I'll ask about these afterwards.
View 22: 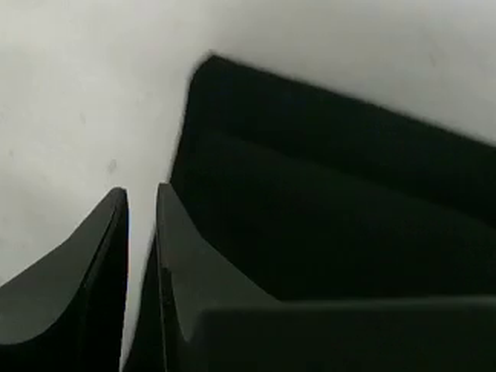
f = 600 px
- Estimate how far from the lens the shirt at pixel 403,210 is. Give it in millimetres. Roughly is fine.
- 175 millimeters
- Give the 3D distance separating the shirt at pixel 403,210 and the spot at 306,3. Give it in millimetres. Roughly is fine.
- 68 millimeters
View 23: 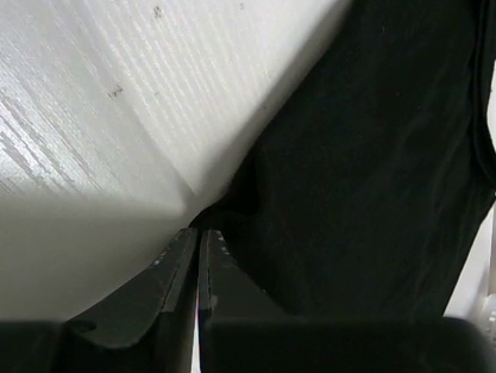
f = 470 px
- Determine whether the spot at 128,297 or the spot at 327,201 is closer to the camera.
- The spot at 128,297
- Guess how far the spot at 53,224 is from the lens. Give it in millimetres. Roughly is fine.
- 112 millimeters
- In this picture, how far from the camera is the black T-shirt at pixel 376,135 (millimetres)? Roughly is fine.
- 244 millimeters
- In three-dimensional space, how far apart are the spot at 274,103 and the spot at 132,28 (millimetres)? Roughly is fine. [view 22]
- 65 millimeters
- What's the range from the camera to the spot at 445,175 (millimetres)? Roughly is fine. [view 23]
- 362 millimeters
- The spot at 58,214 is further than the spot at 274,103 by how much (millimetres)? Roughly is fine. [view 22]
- 61 millimeters
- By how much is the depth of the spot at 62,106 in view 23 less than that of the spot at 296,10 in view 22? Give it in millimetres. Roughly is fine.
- 80 millimeters
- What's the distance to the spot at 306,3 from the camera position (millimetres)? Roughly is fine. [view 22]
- 185 millimeters
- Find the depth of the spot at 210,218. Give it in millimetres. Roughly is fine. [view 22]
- 199 millimeters
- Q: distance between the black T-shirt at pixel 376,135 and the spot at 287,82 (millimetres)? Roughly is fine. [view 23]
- 83 millimeters
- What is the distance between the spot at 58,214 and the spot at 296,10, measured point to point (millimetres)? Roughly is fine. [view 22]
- 129 millimeters
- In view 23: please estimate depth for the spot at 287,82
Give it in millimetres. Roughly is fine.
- 180 millimeters
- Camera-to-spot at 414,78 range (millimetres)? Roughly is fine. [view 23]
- 268 millimeters
